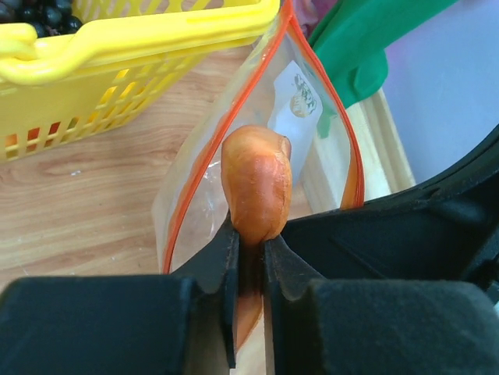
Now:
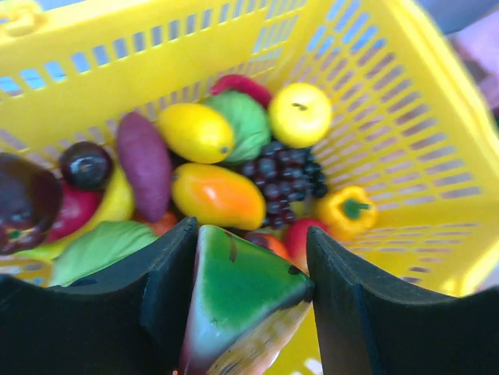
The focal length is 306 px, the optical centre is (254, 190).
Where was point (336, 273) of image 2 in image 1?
on the gripper
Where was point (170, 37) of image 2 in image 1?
out of view
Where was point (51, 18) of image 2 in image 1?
out of view
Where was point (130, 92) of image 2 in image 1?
out of view
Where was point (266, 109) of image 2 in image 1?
out of view
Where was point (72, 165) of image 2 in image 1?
out of view
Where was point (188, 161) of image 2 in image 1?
out of view
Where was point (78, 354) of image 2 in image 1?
on the gripper
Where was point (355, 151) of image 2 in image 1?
out of view
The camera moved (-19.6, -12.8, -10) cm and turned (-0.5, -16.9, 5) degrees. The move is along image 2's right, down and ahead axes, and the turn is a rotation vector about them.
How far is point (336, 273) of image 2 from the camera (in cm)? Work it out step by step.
Same point in image 1: it moves with the camera, so can't triangulate
Depth: about 9.4 cm
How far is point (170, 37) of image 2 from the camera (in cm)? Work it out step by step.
Same point in image 1: out of view, so can't triangulate
Depth: about 25.6 cm
